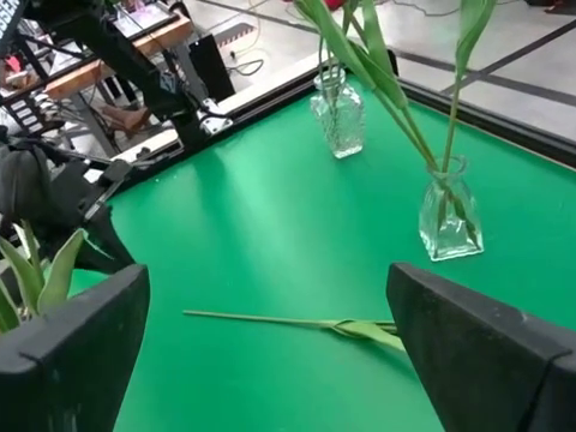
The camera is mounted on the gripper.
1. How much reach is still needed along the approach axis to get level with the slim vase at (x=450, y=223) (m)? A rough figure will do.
Ignoring sideways offset, the slim vase at (x=450, y=223) is ahead of the fingertips along the gripper's axis by 0.30 m.
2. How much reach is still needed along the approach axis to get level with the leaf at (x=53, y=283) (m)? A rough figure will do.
Ignoring sideways offset, the leaf at (x=53, y=283) is ahead of the fingertips along the gripper's axis by 0.14 m.
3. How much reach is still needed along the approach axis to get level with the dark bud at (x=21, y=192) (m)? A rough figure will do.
Ignoring sideways offset, the dark bud at (x=21, y=192) is ahead of the fingertips along the gripper's axis by 0.14 m.
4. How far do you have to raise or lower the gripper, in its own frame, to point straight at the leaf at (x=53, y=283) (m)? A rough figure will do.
The TCP, moving up or down in the gripper frame to center on the leaf at (x=53, y=283), needs to go 0.08 m down.
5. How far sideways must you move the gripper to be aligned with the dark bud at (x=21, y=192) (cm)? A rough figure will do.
The horizontal offset in the image from the tool tip to the dark bud at (x=21, y=192) is 15 cm to the left.
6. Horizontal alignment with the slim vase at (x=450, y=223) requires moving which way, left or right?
The slim vase at (x=450, y=223) lies to the gripper's right.
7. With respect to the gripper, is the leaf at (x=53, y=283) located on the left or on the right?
With respect to the fingers, the leaf at (x=53, y=283) is located on the left.
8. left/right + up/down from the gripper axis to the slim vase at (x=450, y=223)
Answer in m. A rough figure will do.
Aligning the claw with the slim vase at (x=450, y=223) in the end effector's frame takes 0.22 m to the right and 0.10 m down.
